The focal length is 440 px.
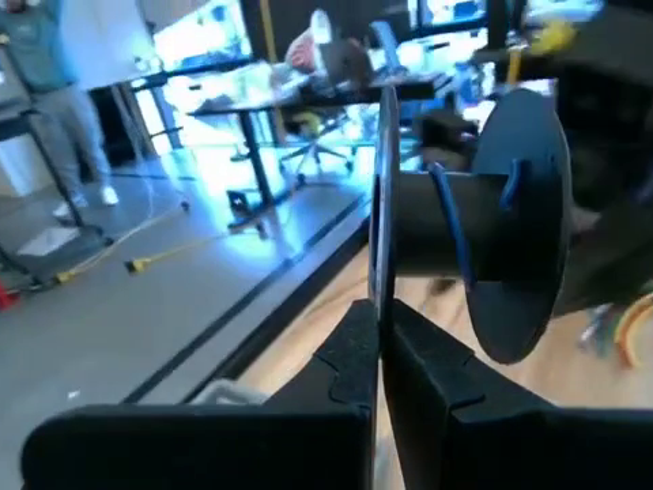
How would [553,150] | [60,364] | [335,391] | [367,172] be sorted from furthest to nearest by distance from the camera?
1. [367,172]
2. [60,364]
3. [553,150]
4. [335,391]

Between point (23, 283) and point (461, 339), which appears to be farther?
point (23, 283)

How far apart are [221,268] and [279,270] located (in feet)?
1.27

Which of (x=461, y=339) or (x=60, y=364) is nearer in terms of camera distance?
(x=461, y=339)

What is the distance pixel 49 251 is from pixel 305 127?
212.2 cm

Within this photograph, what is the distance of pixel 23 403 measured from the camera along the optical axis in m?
1.81

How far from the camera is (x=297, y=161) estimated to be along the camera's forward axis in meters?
3.82

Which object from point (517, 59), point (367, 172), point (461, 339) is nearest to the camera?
point (461, 339)

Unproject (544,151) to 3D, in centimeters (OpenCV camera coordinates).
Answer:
(5.9, -2.5, 11.9)

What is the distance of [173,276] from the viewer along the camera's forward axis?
2613mm

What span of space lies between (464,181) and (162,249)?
3076mm

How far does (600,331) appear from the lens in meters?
0.47

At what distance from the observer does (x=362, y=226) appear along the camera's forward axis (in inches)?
29.79

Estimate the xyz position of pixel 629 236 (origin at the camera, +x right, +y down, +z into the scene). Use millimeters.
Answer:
(137, -4, 197)

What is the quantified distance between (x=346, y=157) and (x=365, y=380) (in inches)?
149.21

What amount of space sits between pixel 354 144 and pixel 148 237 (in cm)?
182.3

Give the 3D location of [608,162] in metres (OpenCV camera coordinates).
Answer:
(0.140, -0.041, 0.215)

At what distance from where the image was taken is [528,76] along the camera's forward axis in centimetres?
91.4

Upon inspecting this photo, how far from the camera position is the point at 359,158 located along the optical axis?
149.34 inches

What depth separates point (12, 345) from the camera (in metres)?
2.24

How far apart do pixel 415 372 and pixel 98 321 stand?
2.56 meters

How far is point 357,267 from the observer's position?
2.237 ft

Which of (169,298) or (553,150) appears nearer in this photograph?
(553,150)
